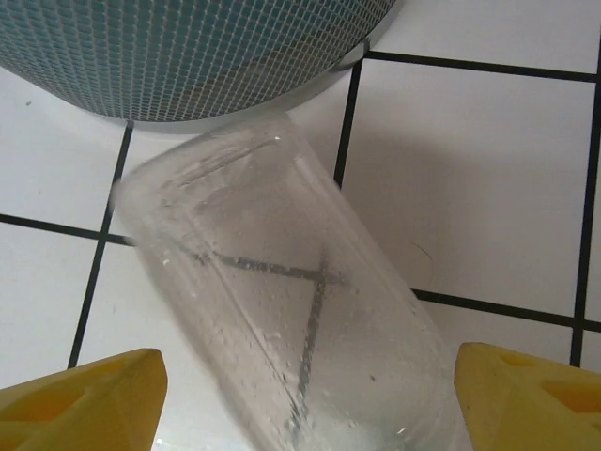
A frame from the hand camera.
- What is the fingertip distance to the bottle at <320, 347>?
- 56 millimeters
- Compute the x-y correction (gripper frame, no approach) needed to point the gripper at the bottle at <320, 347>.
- 6 millimeters to the right / 35 millimeters down
